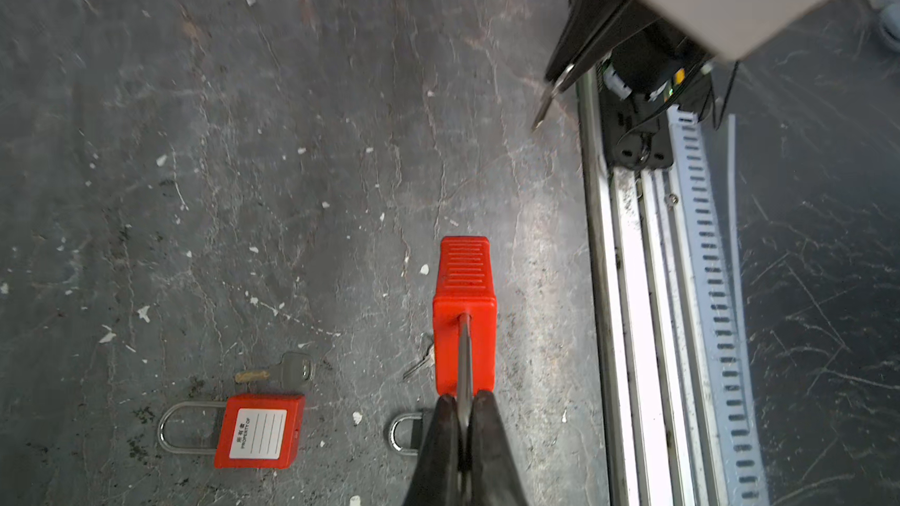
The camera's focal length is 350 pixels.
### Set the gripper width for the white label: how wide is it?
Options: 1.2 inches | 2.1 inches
1.2 inches

